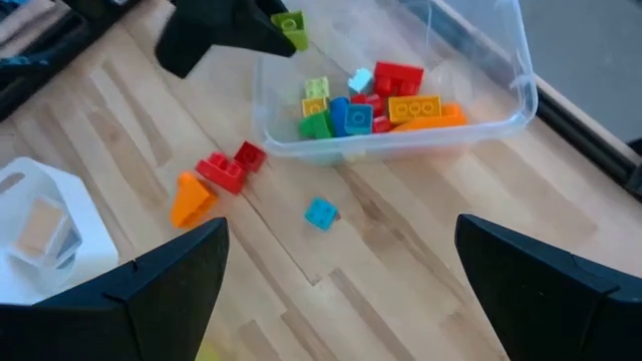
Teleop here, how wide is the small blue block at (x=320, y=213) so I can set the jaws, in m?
Probably around 0.037 meters.

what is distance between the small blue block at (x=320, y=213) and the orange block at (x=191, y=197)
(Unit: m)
My estimate is 0.179 meters.

